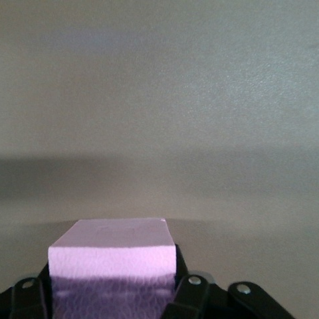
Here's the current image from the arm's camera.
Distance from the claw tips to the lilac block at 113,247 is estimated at 55 mm.
